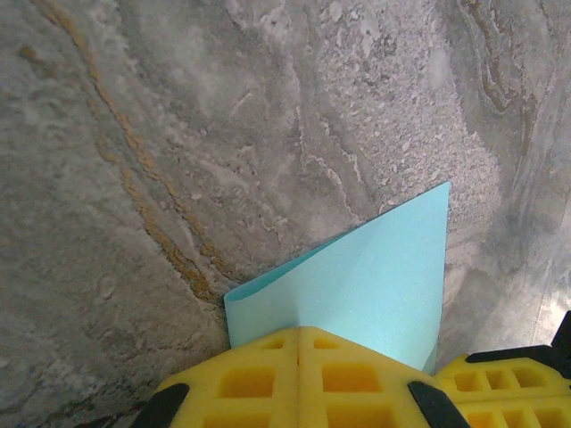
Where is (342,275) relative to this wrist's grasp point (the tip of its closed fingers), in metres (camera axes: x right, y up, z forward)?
(0.014, 0.017, 0.008)

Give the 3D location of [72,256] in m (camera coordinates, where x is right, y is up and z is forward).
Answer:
(-0.034, -0.007, 0.055)

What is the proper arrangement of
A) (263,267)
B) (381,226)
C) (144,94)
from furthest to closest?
(381,226)
(263,267)
(144,94)

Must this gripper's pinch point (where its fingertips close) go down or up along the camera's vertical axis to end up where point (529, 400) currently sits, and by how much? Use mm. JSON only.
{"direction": "down", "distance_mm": 38}

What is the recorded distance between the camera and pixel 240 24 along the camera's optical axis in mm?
64

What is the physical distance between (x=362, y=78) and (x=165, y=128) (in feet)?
0.172

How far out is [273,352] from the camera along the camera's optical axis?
2.95 inches

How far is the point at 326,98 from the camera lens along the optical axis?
82mm

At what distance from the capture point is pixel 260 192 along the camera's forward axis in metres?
0.076

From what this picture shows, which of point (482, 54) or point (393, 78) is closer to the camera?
point (393, 78)

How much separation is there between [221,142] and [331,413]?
52 mm

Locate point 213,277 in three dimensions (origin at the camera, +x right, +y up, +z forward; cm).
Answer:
(-1.6, -1.3, 7.3)

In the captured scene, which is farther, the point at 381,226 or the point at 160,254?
the point at 381,226

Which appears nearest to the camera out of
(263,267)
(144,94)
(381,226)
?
(144,94)

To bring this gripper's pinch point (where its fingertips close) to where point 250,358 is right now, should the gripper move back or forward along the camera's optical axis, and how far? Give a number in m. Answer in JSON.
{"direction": "back", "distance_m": 0.020}

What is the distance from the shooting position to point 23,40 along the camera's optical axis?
0.045 metres

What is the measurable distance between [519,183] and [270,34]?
16.9 centimetres

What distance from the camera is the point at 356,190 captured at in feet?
0.317

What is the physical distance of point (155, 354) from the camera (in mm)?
68

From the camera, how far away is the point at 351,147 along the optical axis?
0.091 metres

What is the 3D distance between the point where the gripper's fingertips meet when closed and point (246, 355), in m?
0.022

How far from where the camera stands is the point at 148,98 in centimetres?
5.7

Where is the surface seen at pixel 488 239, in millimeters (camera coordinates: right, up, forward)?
(98, -12, 171)

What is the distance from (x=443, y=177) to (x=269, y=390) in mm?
96

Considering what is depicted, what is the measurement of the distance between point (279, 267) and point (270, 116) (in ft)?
0.116

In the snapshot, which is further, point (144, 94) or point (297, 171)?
point (297, 171)

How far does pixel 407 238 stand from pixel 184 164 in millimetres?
84
